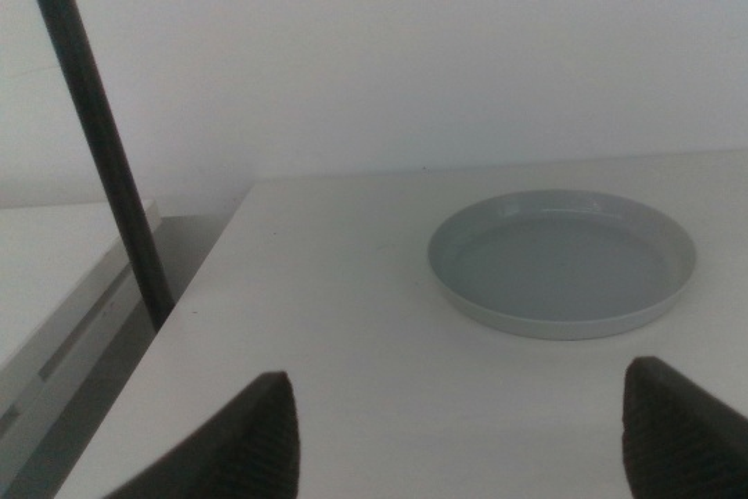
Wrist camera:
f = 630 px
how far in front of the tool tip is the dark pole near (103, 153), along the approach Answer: Around 29.2 centimeters to go.
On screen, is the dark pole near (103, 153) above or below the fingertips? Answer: In the photo, the dark pole near (103, 153) is above the fingertips.
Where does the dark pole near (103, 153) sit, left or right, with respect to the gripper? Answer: Left!
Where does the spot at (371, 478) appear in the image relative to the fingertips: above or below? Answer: The spot at (371, 478) appears below the fingertips in the image.
